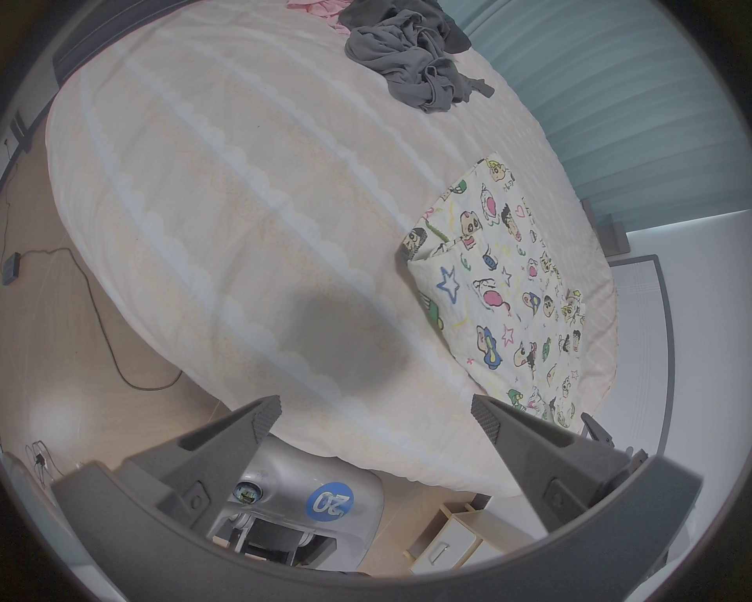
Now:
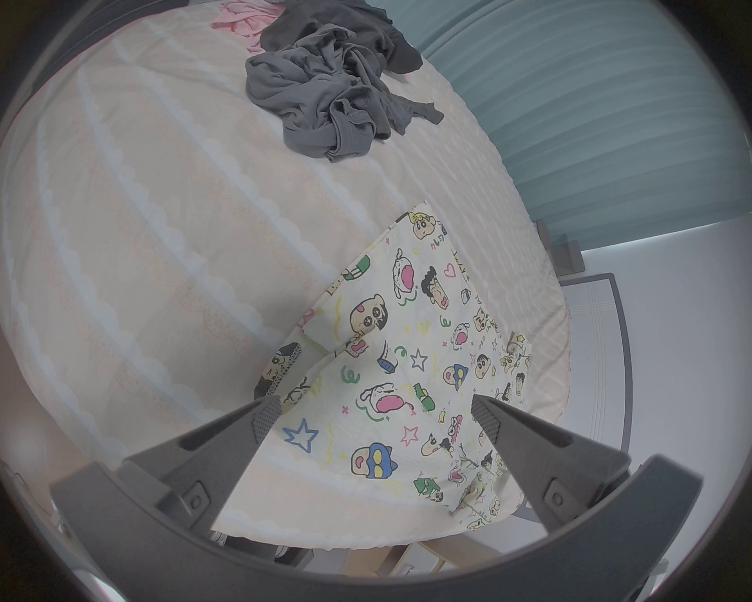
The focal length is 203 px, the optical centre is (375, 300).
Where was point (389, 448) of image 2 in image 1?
[494, 341]
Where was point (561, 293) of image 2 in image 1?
[608, 269]
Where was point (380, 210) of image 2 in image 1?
[466, 152]
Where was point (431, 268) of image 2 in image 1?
[506, 205]
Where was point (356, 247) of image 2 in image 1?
[454, 174]
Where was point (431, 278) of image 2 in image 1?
[507, 213]
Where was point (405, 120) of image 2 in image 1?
[468, 90]
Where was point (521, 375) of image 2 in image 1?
[577, 332]
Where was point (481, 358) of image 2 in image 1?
[547, 298]
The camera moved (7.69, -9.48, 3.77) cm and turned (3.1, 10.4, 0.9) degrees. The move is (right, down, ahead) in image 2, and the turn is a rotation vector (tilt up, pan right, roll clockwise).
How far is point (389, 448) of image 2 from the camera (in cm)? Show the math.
In image 1: (494, 341)
Lens distortion: too large to triangulate
Depth: about 17.6 cm
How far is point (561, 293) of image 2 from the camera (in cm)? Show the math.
In image 1: (608, 269)
Lens distortion: too large to triangulate
Depth: about 78.1 cm
